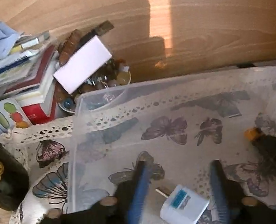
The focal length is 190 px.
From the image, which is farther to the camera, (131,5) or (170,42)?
(170,42)

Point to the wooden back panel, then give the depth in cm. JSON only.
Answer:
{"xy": [209, 12], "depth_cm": 26.1}

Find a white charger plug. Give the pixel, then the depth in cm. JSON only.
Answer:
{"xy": [184, 207], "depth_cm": 12.2}

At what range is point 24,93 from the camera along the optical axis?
18.2cm

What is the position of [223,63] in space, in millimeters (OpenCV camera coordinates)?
(162, -96, 331)

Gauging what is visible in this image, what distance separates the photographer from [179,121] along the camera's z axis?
23.3cm

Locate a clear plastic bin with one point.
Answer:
[93, 115]

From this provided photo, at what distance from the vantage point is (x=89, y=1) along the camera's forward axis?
0.226 m

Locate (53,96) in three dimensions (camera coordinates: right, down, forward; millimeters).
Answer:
(-110, -20, 224)

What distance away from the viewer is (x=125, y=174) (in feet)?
0.629

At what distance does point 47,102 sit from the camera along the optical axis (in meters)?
0.209

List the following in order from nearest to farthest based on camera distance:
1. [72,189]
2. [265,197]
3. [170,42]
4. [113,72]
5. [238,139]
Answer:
[72,189] < [265,197] < [238,139] < [113,72] < [170,42]

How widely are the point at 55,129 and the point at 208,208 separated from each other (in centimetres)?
18.9

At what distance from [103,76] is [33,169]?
15.4 centimetres

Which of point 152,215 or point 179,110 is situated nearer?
point 152,215

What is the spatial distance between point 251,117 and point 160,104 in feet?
0.419

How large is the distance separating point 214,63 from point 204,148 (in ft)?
0.657

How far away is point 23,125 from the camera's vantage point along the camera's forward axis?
7.82 inches

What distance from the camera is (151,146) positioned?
0.213 metres

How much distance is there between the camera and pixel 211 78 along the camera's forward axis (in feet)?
0.874
